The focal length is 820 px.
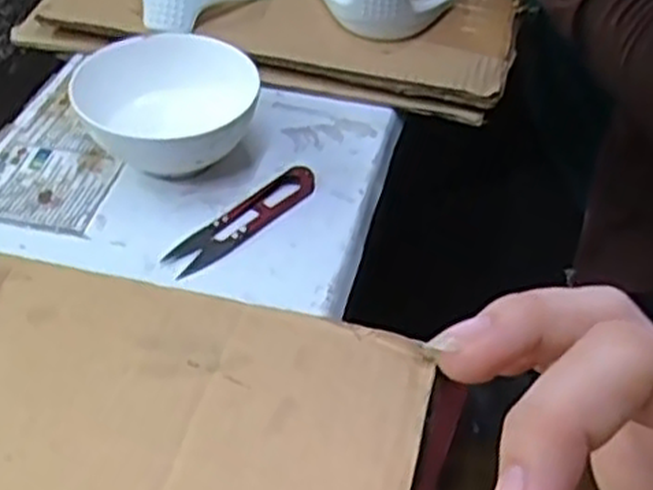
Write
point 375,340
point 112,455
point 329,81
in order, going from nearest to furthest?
point 112,455
point 375,340
point 329,81

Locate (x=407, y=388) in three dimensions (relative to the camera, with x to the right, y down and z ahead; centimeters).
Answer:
(3.6, 6.4, 36.4)

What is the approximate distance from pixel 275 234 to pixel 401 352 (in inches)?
6.45

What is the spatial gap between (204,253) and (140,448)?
0.593 ft

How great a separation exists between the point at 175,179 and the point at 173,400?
0.744 ft

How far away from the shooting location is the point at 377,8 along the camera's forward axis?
2.038ft

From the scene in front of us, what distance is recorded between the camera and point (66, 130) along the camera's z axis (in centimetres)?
59.2

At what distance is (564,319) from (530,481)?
4.3cm

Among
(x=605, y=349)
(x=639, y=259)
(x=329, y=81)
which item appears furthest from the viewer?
(x=639, y=259)

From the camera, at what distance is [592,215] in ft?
2.44

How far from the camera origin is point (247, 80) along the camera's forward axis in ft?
1.86

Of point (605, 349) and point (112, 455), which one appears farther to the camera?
point (112, 455)

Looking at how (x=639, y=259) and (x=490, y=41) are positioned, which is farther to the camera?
(x=639, y=259)

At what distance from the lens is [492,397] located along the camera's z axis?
3.557 feet

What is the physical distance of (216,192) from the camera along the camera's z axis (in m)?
0.55

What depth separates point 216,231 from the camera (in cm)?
52.0

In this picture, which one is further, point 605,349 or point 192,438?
point 192,438

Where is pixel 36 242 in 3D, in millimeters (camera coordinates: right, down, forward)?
(-178, -1, 517)

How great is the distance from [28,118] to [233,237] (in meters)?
0.20

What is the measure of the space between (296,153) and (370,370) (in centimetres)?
24.9

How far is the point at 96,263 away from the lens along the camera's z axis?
51.1cm

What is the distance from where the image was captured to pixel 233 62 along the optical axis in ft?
1.86

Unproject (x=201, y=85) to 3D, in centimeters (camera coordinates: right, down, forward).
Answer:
(-8.7, -11.2, 58.2)
